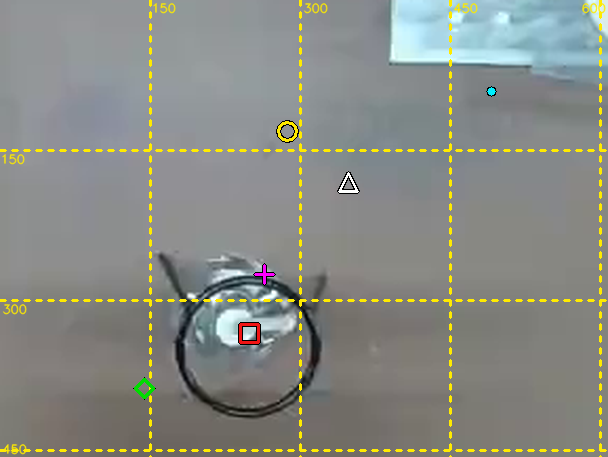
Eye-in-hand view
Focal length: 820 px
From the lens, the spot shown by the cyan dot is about 59.1 centimeters away.
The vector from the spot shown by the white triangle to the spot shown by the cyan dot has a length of 11.4 centimeters.
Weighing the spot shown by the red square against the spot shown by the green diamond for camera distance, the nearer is the spot shown by the red square.
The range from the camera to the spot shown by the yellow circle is 57.4 centimeters.
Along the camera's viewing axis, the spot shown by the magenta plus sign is 57.7 centimeters out.
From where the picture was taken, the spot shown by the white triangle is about 58.2 centimeters away.
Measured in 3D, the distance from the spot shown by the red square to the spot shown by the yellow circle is 16.2 centimeters.
